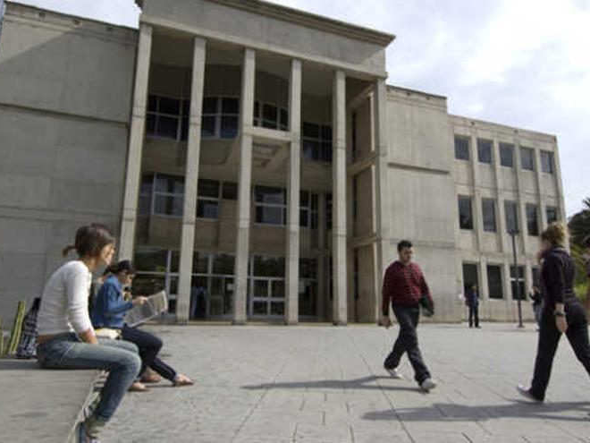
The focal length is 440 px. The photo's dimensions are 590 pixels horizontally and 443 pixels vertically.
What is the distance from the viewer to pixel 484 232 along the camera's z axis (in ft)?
85.4

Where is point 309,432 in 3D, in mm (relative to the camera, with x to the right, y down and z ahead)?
(118, 1707, 3530)

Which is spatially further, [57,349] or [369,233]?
[369,233]

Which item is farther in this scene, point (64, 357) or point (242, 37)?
point (242, 37)

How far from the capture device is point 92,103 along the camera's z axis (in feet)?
54.7

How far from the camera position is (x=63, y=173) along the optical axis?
1580 centimetres

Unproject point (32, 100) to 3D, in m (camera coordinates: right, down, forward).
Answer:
(-9.70, -4.46, 15.83)

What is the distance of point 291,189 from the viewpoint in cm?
1778

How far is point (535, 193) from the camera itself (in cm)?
2813

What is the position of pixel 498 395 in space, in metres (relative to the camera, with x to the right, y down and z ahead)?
(2.31, 1.97, 5.02)

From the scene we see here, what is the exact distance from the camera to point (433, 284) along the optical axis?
2093 cm

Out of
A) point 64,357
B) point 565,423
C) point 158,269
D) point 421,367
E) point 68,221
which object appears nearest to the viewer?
point 64,357

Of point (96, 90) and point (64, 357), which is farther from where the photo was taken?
point (96, 90)

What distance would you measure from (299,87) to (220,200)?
21.6 feet

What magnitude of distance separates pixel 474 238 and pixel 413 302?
21.7 metres

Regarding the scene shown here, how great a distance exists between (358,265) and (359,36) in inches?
422

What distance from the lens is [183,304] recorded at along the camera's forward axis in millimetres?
15383

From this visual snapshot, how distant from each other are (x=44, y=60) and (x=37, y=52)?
0.37 metres

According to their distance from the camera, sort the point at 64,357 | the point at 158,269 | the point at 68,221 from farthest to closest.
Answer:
the point at 158,269 > the point at 68,221 > the point at 64,357

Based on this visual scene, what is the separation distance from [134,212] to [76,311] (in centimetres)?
1326

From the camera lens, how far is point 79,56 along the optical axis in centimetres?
1675

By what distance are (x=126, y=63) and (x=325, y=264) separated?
12.9m

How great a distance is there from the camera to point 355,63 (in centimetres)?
2007
